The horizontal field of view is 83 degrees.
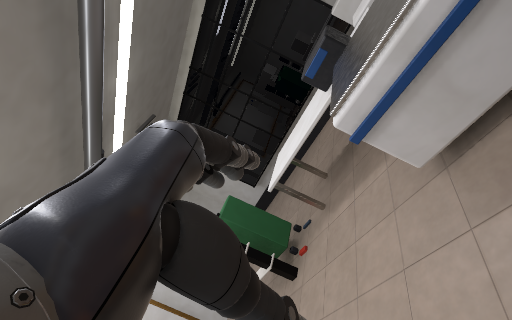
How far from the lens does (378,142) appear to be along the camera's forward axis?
2.19 metres

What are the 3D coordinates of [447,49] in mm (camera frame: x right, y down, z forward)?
(1128, -651, 1707)

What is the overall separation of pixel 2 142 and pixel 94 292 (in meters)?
3.65

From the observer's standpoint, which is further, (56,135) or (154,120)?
(154,120)

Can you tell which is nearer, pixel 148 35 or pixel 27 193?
pixel 27 193

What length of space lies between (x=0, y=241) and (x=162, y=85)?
22.007 feet

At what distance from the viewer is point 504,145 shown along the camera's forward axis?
6.027ft

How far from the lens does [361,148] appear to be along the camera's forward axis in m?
3.98

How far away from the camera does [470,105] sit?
1872 mm

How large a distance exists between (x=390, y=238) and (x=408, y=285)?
0.49m

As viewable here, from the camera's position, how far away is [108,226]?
0.246ft

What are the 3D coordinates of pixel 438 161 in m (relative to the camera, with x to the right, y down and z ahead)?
(1.488, 0.012, 2.362)

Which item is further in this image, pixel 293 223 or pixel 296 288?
pixel 293 223

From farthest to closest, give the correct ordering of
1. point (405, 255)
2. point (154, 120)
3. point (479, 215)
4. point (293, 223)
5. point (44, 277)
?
1. point (154, 120)
2. point (293, 223)
3. point (405, 255)
4. point (479, 215)
5. point (44, 277)

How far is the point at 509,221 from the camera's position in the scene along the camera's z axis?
1.59 metres

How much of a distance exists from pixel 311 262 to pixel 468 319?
2.39 meters

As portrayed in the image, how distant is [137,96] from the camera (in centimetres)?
529.2

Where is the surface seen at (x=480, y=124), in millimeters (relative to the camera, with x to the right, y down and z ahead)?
(1633, -258, 2109)

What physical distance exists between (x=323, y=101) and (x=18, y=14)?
2.90 m

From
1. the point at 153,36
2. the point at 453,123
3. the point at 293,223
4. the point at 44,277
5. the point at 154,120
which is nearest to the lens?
the point at 44,277

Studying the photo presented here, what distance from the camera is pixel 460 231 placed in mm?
1862

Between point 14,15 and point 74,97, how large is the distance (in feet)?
4.29

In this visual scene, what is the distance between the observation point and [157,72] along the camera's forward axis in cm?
568.2
